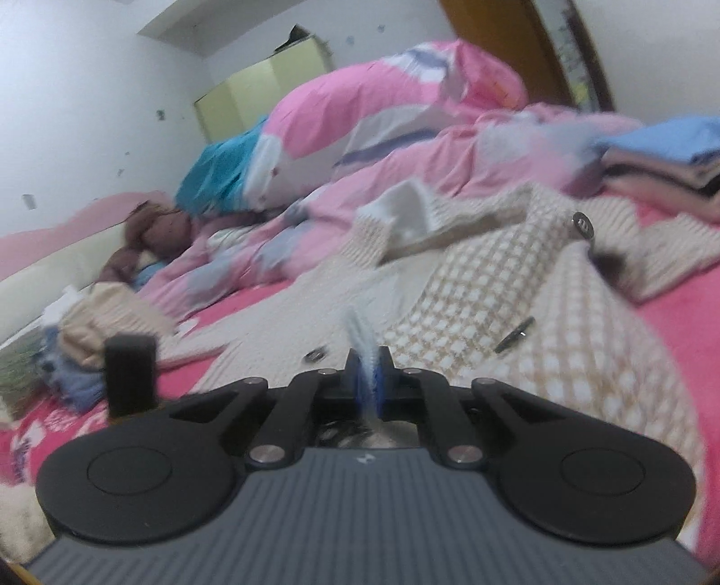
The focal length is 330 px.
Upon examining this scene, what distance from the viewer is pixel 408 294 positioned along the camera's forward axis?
43.7 centimetres

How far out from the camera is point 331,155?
796 mm

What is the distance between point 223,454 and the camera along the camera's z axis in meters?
0.054

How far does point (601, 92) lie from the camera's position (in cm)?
142.1

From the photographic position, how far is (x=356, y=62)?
2.165 metres

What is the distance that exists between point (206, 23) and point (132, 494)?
3.375m

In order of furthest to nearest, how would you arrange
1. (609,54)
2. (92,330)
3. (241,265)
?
(609,54)
(241,265)
(92,330)

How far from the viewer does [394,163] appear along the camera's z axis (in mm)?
681

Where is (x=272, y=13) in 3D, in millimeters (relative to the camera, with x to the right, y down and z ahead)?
(-759, -2157, 2023)

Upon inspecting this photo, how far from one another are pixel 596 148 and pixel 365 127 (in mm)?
507

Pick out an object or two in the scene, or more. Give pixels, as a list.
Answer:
- jacket [517, 306]

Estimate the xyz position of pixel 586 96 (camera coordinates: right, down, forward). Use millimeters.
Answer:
(1847, -1541, 2072)

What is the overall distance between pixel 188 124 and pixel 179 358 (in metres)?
2.192

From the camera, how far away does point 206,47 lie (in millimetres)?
2201

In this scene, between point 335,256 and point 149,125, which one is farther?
point 149,125

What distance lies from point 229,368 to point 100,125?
5.998 feet

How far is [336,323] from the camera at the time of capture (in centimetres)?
44.5

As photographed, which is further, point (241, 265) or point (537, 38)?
point (537, 38)
